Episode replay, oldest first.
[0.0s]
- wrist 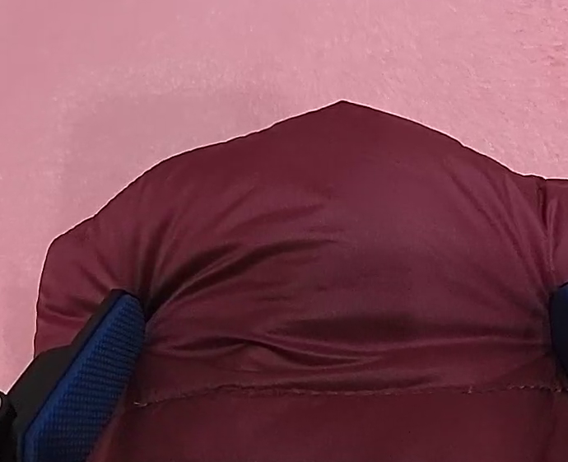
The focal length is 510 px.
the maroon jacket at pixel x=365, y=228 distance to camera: 10 cm
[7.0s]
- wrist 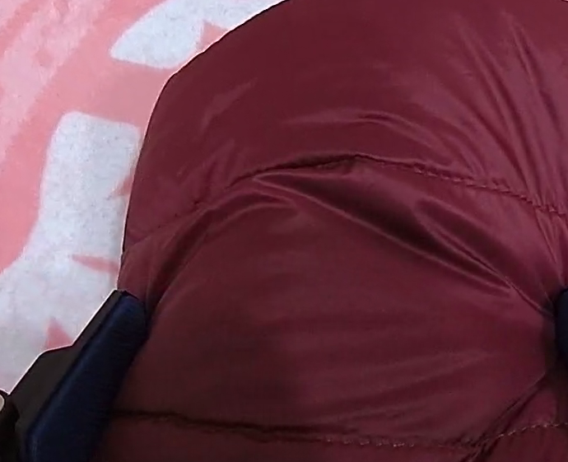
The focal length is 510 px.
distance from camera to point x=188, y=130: 13 cm
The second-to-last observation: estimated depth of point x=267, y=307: 11 cm
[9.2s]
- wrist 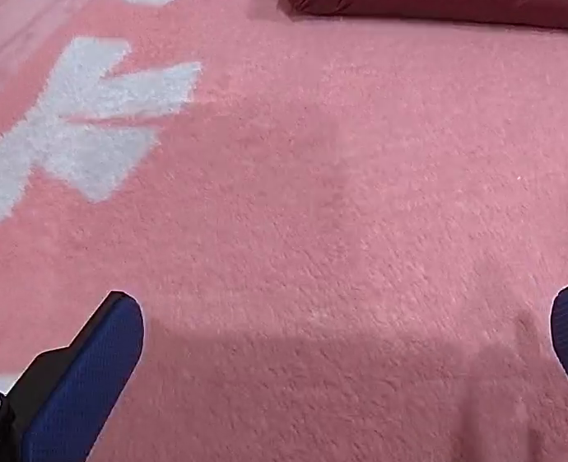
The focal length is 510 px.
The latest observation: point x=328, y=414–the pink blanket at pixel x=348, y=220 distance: 6 cm
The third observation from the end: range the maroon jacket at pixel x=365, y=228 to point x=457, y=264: 2 cm
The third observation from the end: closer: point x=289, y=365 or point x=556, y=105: point x=289, y=365
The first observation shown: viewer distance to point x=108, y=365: 10 cm
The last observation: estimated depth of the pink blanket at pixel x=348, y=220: 16 cm
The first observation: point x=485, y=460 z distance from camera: 9 cm
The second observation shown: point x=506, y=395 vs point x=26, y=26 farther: point x=26, y=26
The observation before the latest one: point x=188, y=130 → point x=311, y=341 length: 6 cm
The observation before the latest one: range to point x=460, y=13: 11 cm
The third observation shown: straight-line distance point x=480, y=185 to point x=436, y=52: 7 cm
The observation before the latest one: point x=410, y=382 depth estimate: 9 cm
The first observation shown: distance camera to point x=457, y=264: 10 cm
